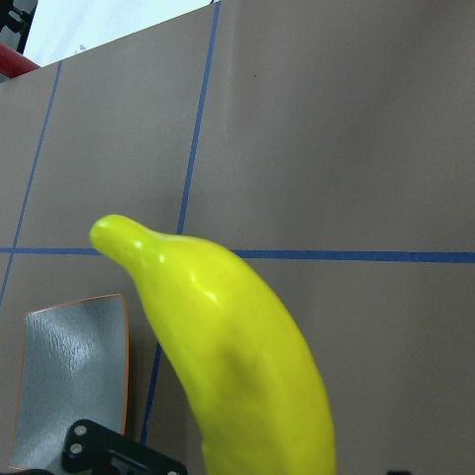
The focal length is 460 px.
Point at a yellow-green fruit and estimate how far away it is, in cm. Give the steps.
Pixel: (235, 346)
Edge pixels: (174, 367), (287, 311)
Size in the image = sqrt((287 - 174)^2 + (367 - 311)^2) = 126 px
Actual size: about 3.8 cm
Depth = focal length * actual size / size in the image = 460 * 3.8 / 126 = 13.9 cm
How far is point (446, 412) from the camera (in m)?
0.395
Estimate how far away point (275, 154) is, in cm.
57.0
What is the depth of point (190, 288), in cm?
13.3
